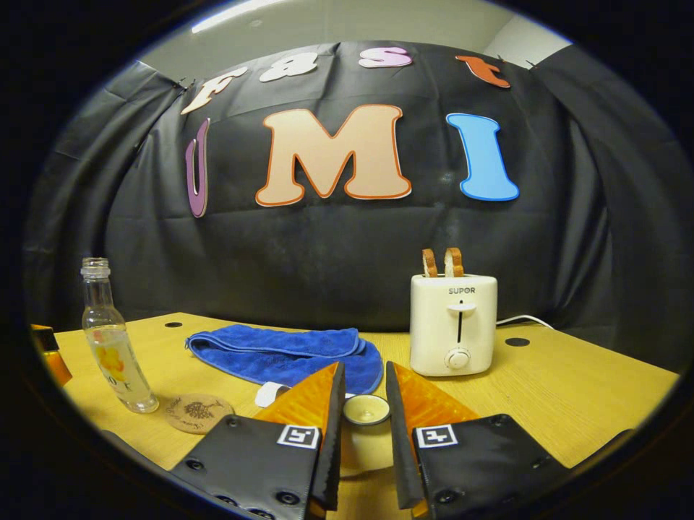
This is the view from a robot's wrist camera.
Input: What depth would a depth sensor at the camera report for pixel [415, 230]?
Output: 52.3 cm
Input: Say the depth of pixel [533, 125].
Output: 43.2 cm
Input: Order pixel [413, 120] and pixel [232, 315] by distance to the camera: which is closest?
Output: pixel [413, 120]
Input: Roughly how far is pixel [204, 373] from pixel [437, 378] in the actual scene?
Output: 38.6 cm
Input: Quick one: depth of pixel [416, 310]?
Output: 32.6 cm
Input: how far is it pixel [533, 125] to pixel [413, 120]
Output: 42.5 cm
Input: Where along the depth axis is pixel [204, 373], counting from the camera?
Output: 29.1 cm
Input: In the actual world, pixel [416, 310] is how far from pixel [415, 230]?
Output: 26.4 cm
